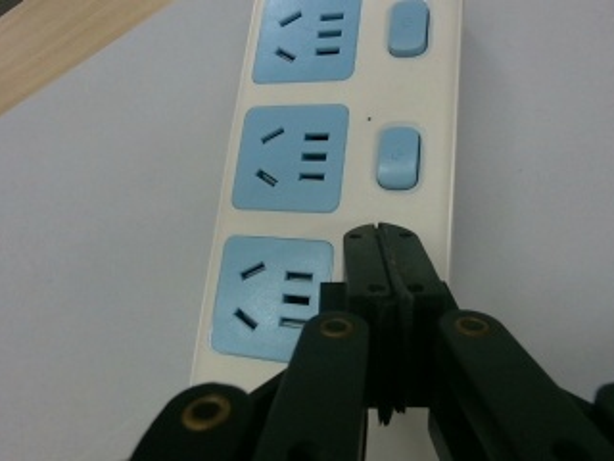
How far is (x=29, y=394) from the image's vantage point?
6.82 inches

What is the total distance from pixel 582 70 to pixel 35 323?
23.0 centimetres

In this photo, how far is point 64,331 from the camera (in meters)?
0.175

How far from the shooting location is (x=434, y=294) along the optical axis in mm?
74

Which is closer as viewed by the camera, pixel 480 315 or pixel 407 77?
pixel 480 315

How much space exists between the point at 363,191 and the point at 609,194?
79 millimetres

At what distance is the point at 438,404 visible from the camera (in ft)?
0.242

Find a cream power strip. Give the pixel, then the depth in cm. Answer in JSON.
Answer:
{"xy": [417, 87], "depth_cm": 11.8}

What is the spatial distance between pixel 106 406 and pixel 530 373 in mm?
155

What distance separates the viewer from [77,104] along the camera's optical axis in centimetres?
20.4

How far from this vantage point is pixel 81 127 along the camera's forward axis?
0.654 ft

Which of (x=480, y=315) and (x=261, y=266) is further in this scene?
(x=261, y=266)

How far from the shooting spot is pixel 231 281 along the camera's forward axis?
0.402 ft

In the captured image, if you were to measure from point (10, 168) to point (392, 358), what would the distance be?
0.686 feet

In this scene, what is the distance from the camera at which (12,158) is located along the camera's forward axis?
209 mm

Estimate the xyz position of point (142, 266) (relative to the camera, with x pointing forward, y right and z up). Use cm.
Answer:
(17.0, -6.4, -1.4)

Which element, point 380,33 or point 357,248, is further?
point 380,33

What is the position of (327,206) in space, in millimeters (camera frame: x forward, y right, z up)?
(119, 6, 7)
